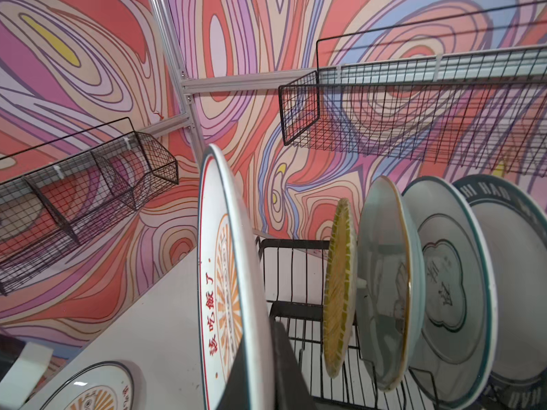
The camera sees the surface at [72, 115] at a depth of 482 mm.
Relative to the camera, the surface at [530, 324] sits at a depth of 179 mm.
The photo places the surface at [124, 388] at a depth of 444 mm.
